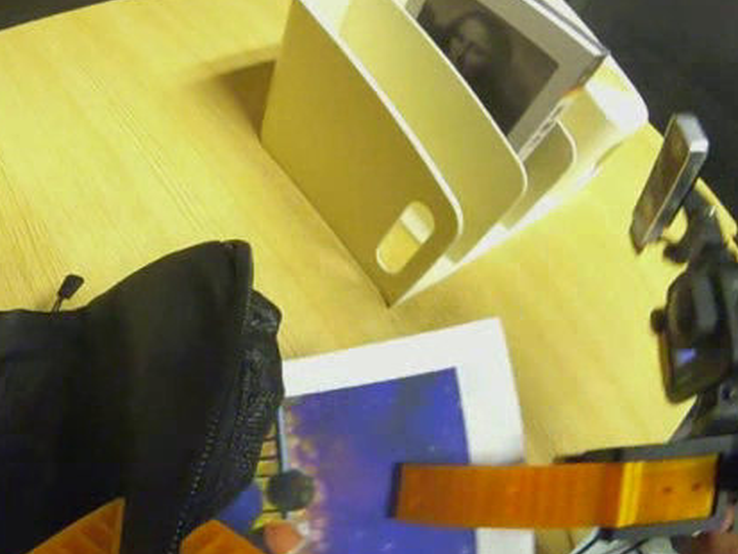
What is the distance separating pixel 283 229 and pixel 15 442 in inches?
11.49

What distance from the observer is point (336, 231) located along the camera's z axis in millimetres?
499

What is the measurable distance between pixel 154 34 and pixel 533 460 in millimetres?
620

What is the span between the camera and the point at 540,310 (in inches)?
21.77

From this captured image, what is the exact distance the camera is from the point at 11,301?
360 millimetres

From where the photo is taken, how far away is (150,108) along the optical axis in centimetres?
50.3

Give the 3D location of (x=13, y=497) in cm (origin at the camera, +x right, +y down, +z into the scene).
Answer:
(-19.5, 15.0, 26.1)

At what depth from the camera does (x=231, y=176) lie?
0.494 metres

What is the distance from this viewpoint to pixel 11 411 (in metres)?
0.282

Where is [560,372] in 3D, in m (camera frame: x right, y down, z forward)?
(0.190, 0.097, 0.525)

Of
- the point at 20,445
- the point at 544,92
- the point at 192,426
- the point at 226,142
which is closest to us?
the point at 192,426

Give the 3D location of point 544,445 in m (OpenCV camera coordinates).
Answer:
(0.167, 0.160, 0.478)

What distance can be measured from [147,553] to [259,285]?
35.1cm

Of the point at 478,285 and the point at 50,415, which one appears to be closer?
the point at 50,415

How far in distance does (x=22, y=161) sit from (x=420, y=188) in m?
0.337

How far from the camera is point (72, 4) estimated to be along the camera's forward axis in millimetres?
517

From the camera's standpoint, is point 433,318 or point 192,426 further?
point 433,318

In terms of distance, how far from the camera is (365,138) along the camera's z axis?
407 mm

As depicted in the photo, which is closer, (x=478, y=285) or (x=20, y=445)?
(x=20, y=445)

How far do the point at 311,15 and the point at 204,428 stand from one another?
0.355m

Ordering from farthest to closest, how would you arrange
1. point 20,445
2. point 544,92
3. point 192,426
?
1. point 544,92
2. point 20,445
3. point 192,426

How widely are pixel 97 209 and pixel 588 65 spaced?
1.347ft

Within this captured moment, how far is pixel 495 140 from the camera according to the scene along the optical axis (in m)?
0.428
